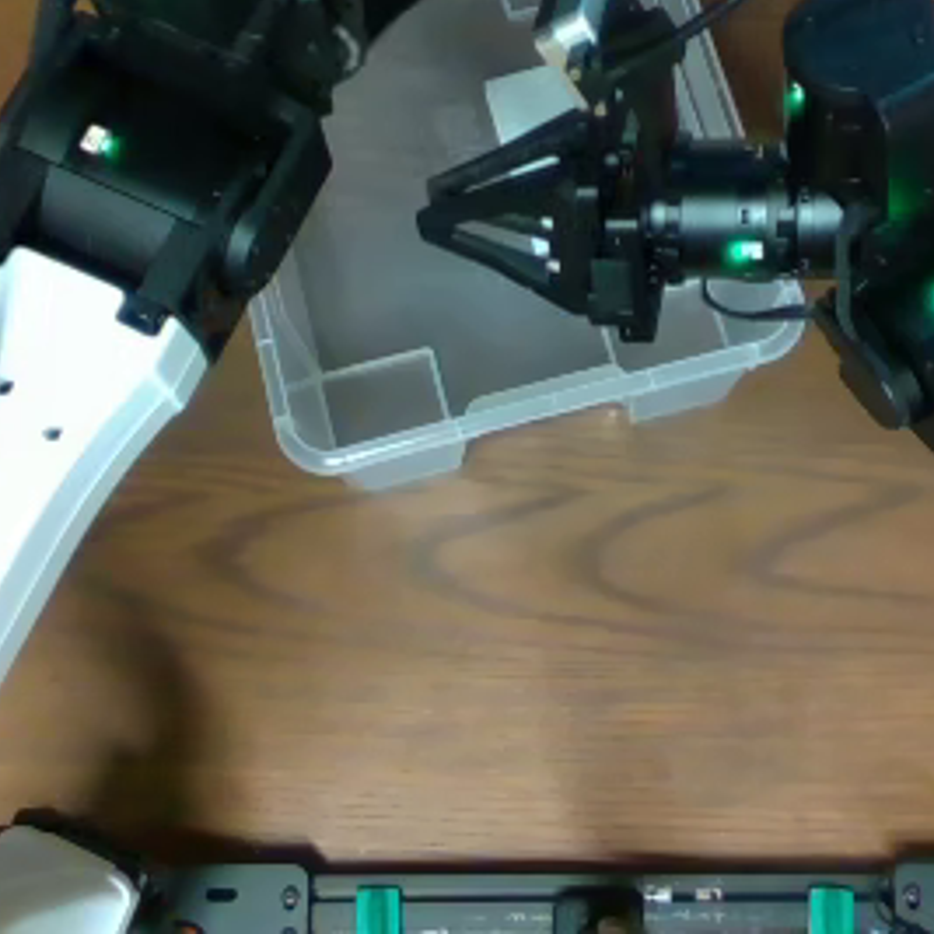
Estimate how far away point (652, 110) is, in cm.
65.8
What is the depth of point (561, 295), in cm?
66.0
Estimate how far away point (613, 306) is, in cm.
64.3
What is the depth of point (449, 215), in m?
0.662
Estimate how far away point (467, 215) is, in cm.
65.9
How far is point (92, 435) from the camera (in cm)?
43.0
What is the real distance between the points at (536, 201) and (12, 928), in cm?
32.9
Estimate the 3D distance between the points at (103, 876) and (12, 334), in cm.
33.0
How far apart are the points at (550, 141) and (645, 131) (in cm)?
4.0
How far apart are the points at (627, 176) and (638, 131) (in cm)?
2.3
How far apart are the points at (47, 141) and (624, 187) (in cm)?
25.1
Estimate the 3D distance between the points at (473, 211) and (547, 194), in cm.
4.1
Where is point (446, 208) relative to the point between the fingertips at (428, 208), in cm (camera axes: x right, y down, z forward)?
0.8, 0.1, -1.9
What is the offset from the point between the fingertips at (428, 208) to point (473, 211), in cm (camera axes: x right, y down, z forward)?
2.0, 0.3, -2.3
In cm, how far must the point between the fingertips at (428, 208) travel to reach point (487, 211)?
3.7
